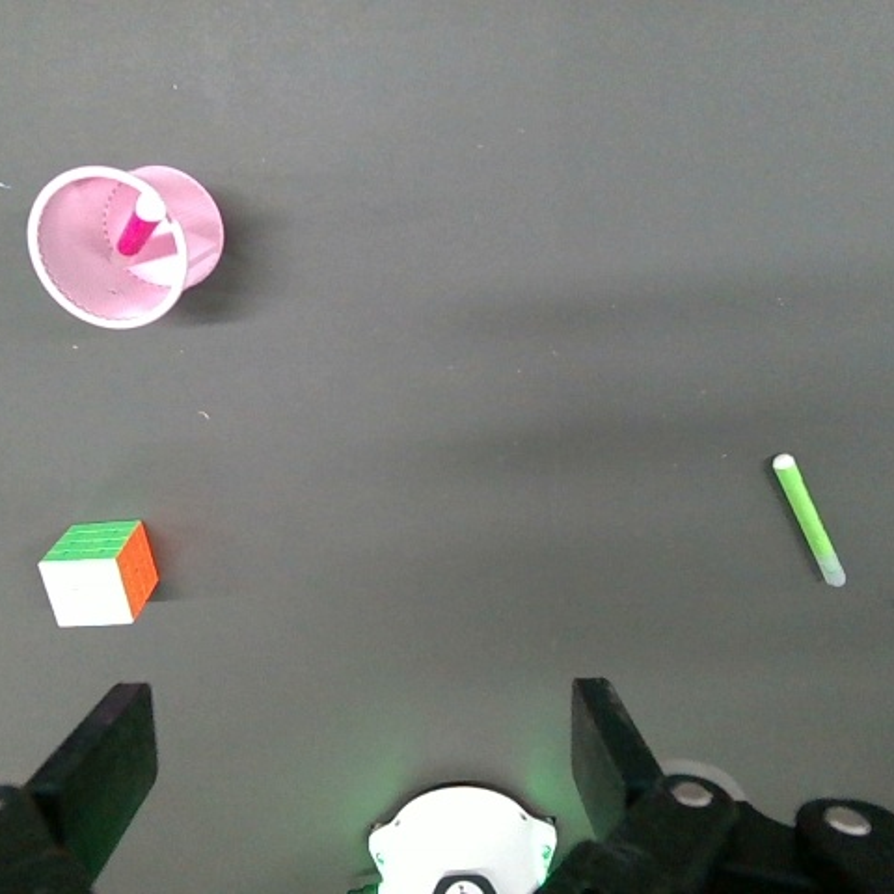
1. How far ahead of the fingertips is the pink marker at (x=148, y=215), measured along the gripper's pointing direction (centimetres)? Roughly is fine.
Roughly 24 cm.
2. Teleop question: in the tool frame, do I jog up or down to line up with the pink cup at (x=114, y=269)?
Up.
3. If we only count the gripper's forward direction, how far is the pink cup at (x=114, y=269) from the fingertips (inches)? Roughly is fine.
Roughly 12 in.
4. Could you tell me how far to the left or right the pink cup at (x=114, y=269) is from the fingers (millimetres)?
183 mm left.
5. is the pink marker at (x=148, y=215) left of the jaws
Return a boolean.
True
